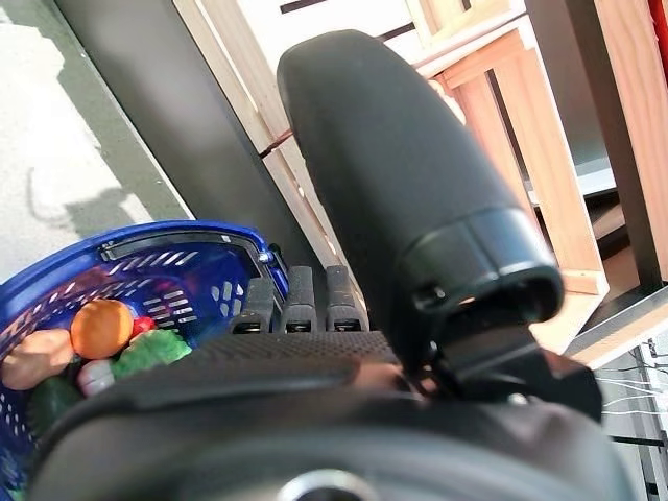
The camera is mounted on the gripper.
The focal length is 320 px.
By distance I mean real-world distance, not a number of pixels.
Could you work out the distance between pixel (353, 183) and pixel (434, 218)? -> 0.8 in.
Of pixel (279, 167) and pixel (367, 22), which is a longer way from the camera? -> Pixel (367, 22).
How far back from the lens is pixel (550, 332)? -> 18.7 in.
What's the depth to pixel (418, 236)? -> 2.2 in.
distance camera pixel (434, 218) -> 2.2 in.
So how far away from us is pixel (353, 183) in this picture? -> 2.6 in.
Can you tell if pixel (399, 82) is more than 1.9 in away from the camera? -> Yes.
